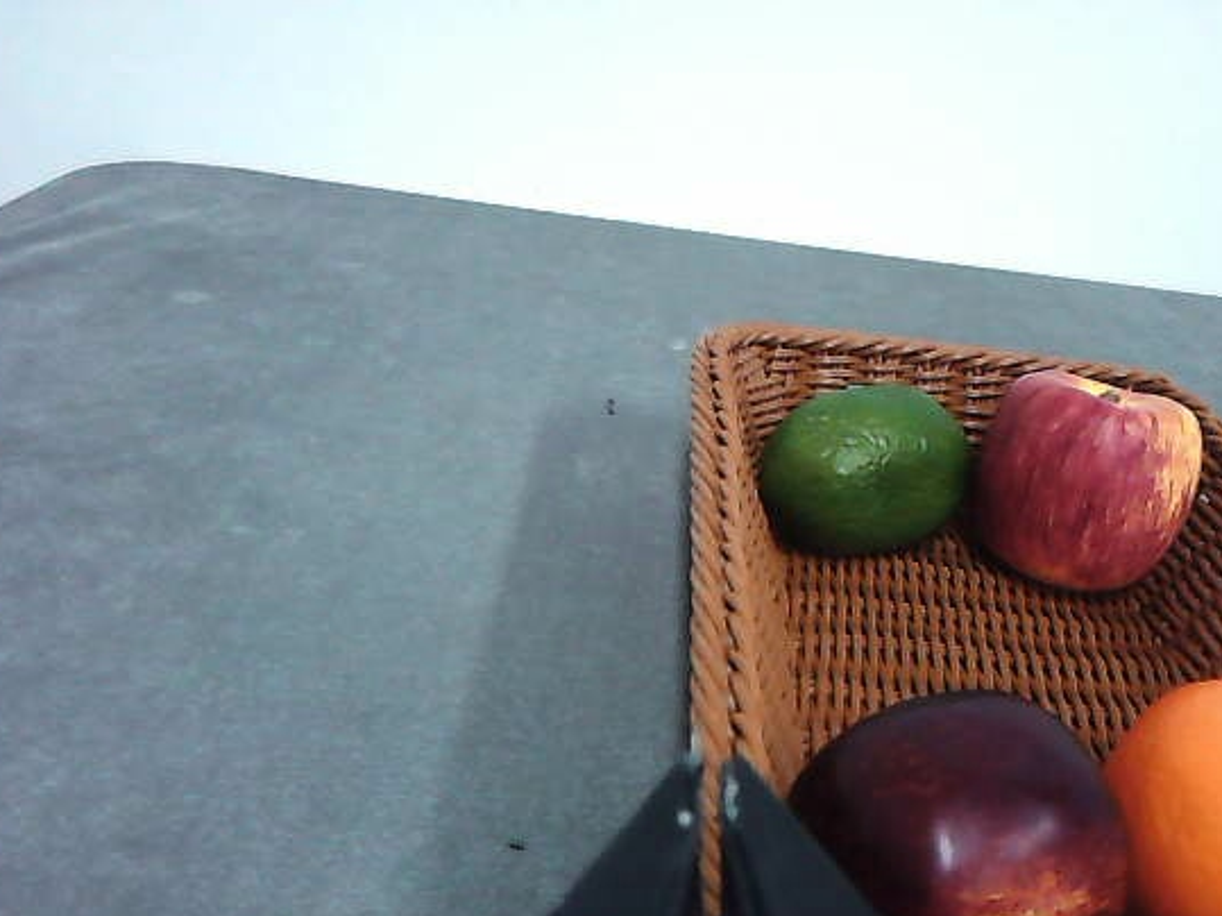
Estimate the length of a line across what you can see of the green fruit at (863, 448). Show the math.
Real size ≈ 5.8 cm
Opposite edges: (859, 384), (870, 554)
Size in the image = √((870 - 859)² + (554 - 384)²) = 170 px
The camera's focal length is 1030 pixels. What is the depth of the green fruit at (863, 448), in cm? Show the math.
Depth = focal length × real size / size in the image = 1030 × 5.8 / 170 = 35.1 cm
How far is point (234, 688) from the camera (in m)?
0.29
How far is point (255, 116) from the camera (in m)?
0.69
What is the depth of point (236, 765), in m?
0.27
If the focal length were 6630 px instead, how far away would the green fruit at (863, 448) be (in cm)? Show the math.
Depth = focal length × real size / size in the image = 6630 × 5.8 / 170 = 226.2 cm
